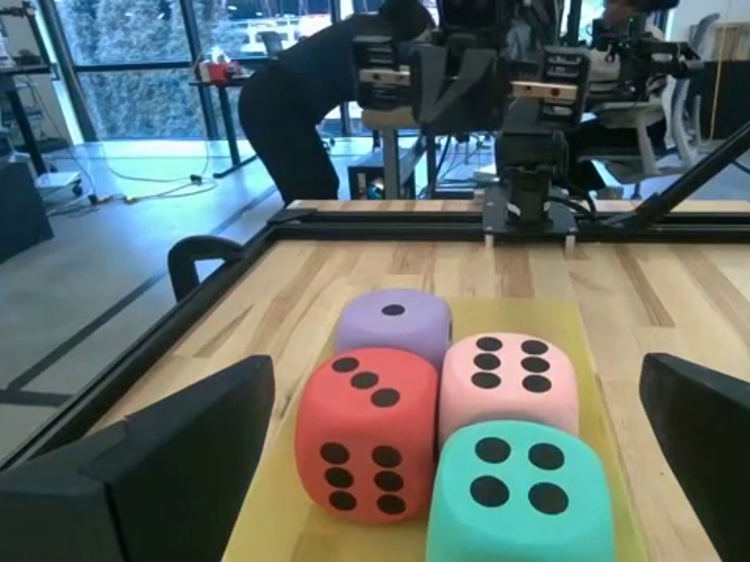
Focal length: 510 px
**Question:** Which one are the fingertips closer to: the dice at pixel (521, 509) or the purple die at pixel (396, 319)?
**Answer:** the dice

**Question:** Estimate the vertical offset, in the gripper frame, from the end-effector axis to the pink die at pixel (507, 380).
**Answer:** down 98 millimetres

**Question:** Looking at the gripper, is the pink die at pixel (507, 380) off to its left or its right?
**Answer:** right

**Question:** how far away is the pink die at pixel (507, 380) from the camera in this shot
**Answer:** 297 millimetres

